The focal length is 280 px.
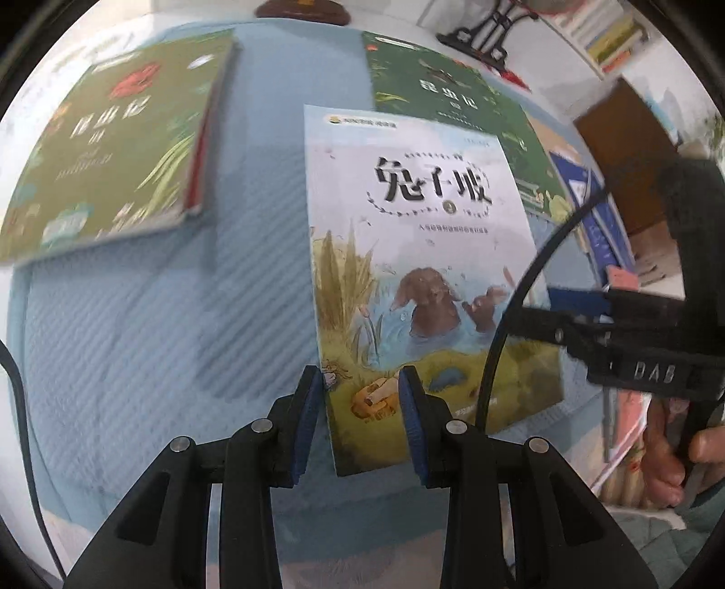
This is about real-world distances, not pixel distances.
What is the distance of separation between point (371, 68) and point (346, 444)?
0.30 metres

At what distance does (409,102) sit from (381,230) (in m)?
0.15

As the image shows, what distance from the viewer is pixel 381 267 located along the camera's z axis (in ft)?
0.42

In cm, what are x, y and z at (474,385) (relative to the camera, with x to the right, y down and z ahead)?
(5.7, 4.1, 12.6)

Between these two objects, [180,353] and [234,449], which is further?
[180,353]

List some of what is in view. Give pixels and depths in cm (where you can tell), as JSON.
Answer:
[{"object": "dark green book", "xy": [452, 91], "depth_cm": 21.8}, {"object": "black cable", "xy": [511, 317]}, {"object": "olive-green book", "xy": [113, 150]}, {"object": "blue tablecloth", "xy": [159, 340], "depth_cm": 10.4}]

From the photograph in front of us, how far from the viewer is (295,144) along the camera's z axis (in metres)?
0.15

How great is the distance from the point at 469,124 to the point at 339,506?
0.31 meters

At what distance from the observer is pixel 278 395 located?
0.12 meters

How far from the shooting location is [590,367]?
69 mm

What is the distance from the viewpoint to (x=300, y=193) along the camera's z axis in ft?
0.47

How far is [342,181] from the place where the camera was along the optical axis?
0.459ft

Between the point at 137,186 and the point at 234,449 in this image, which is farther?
the point at 137,186

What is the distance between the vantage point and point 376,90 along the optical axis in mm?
185

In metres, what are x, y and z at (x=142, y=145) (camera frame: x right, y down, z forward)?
(-0.116, -0.084, 0.098)

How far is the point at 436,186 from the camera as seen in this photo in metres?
0.15

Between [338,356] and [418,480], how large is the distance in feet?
0.27
